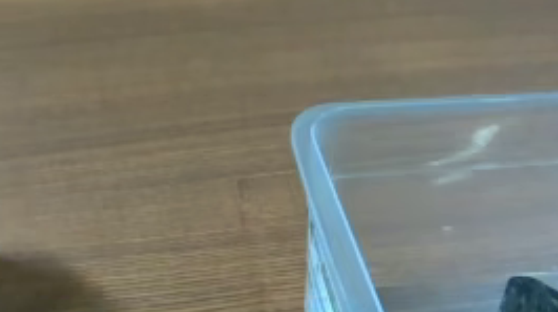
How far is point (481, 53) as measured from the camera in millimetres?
529

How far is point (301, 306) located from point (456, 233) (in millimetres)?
91

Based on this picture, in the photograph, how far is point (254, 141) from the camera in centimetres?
42.3

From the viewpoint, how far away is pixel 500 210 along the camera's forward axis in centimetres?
32.8

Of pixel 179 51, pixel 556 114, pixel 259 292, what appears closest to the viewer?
pixel 556 114

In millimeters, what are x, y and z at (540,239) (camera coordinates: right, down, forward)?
(123, 39, 357)

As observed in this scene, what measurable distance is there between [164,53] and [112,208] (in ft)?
0.57

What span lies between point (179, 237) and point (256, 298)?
54 millimetres

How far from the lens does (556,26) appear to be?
57.1cm

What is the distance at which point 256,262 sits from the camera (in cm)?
34.1

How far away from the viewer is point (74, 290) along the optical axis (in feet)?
1.04

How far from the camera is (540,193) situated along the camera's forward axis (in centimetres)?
32.5

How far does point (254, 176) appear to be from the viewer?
39.5 cm

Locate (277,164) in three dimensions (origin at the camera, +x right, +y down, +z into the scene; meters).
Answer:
(-0.002, 0.004, 0.405)

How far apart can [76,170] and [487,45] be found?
326mm

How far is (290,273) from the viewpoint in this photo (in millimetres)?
338

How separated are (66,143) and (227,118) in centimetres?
10.4

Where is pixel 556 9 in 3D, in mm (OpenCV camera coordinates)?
(229, -124, 597)

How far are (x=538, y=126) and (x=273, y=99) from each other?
19.9 centimetres

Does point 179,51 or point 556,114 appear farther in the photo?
point 179,51

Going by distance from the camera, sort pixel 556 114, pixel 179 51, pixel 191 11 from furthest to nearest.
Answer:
1. pixel 191 11
2. pixel 179 51
3. pixel 556 114
